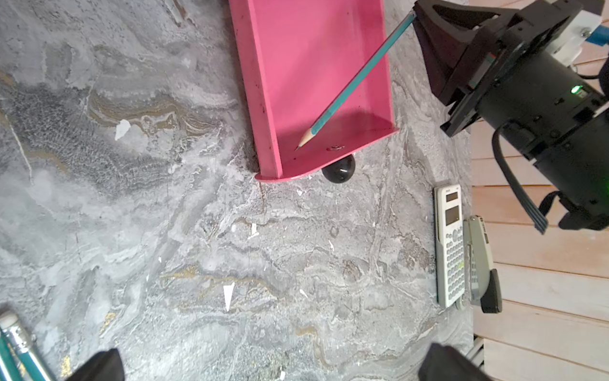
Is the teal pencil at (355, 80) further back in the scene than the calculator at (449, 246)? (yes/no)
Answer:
no
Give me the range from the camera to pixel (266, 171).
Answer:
It's about 237mm away.
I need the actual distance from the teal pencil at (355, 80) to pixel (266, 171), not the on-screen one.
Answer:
Around 99mm, point to point.
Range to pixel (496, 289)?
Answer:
Roughly 553mm.
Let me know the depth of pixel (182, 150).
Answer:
Its depth is about 207mm.
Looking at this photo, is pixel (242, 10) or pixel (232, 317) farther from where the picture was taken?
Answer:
Pixel (232, 317) sits farther back.
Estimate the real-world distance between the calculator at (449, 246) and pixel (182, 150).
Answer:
The distance is about 439mm.
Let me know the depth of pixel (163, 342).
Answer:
It's 201mm away.
